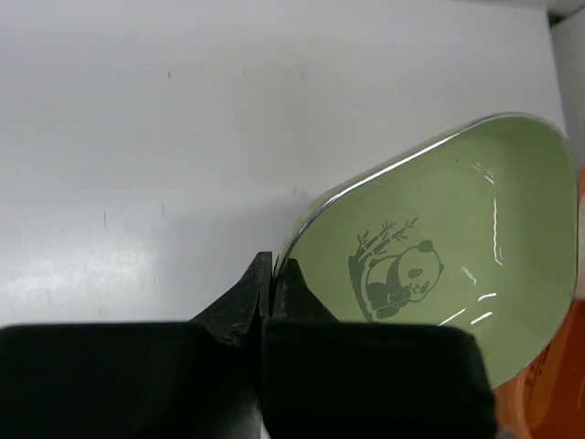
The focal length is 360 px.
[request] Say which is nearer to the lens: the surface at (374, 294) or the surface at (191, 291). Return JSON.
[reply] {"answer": "surface at (374, 294)"}
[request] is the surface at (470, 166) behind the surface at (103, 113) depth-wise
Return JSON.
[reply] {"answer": false}
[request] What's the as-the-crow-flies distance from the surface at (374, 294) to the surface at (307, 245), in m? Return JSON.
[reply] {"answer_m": 0.050}
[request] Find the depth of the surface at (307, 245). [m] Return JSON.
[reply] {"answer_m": 0.157}
